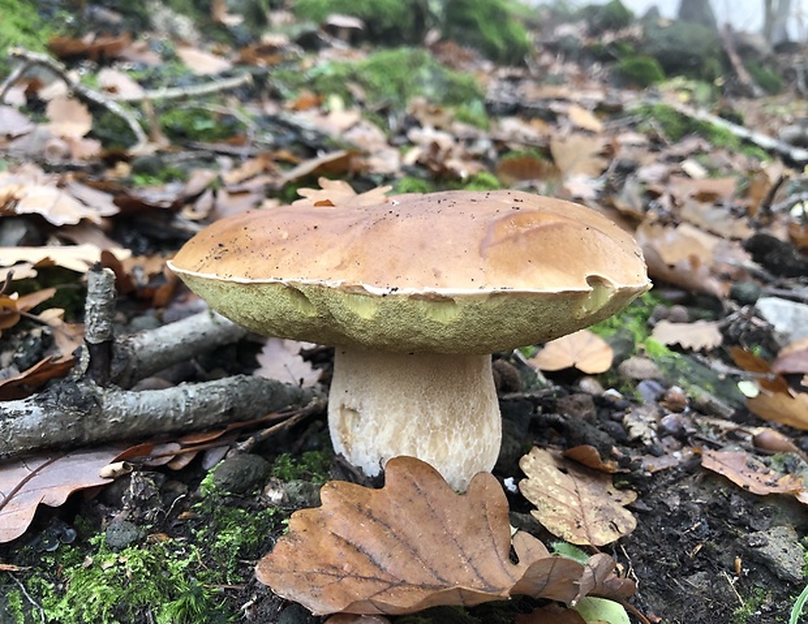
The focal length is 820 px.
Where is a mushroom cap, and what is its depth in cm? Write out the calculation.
Position in the image: (416, 272)
Endpoints: (173, 269), (643, 269)
Size in the image = 643 − 173 = 470 px
True size ≈ 14.4 cm
Distance = focal length × true size ÷ size in the image = 820 × 14.4 ÷ 470 = 25.1 cm
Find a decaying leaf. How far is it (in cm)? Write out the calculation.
Position in the image: (420, 549)
Endpoints: (279, 543), (613, 562)
Size in the image = √((613 − 279)² + (562 − 543)²) = 335 px
True size ≈ 10.2 cm
Distance = focal length × true size ÷ size in the image = 820 × 10.2 ÷ 335 = 25.0 cm
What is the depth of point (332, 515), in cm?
26.0
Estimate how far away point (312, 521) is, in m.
0.259
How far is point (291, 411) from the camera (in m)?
0.349
